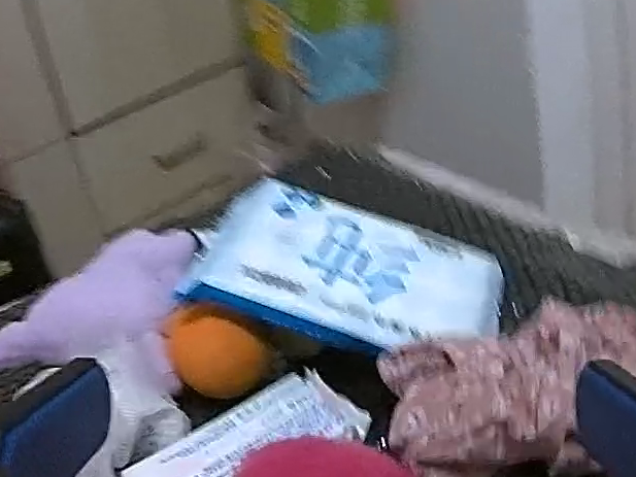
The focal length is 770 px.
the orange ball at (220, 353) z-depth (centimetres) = 31.1
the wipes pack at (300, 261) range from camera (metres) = 0.313
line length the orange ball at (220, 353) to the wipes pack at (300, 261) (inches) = 2.0
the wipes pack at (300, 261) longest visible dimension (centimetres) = 12.6
